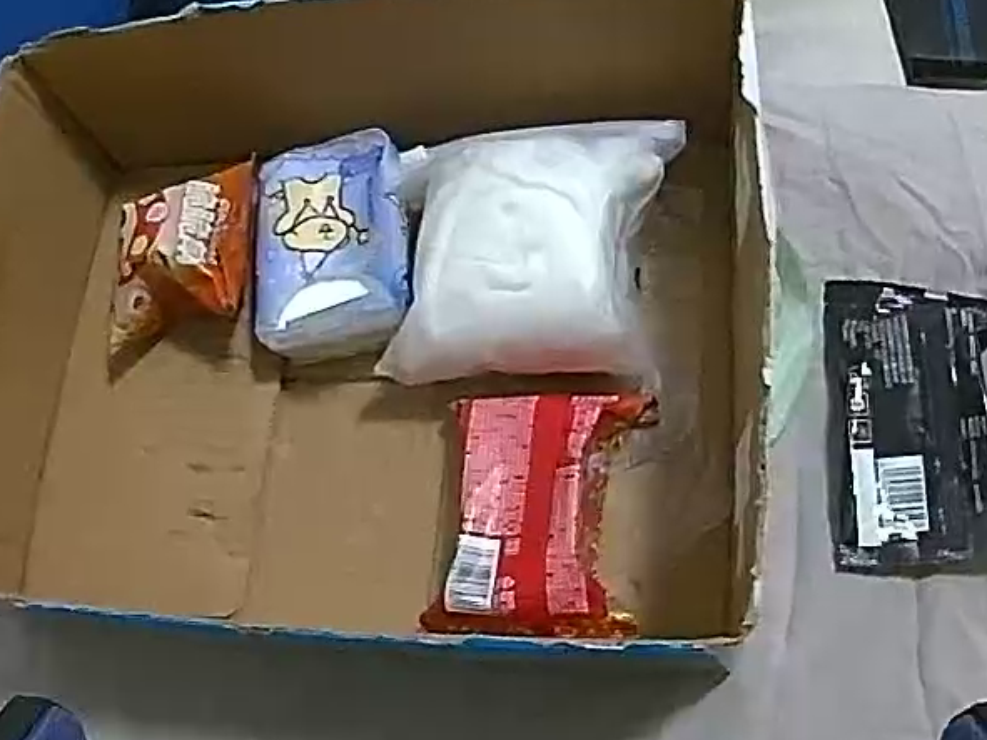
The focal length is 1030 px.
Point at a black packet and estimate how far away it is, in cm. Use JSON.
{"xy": [924, 420], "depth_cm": 40.6}
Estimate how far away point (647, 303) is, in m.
0.453
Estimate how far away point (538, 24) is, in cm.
40.9
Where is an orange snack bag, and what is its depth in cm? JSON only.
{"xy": [184, 266], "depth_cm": 43.6}
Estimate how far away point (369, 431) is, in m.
0.457
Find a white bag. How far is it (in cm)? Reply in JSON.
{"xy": [525, 266], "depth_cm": 40.3}
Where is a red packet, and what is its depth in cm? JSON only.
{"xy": [530, 516], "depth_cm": 39.1}
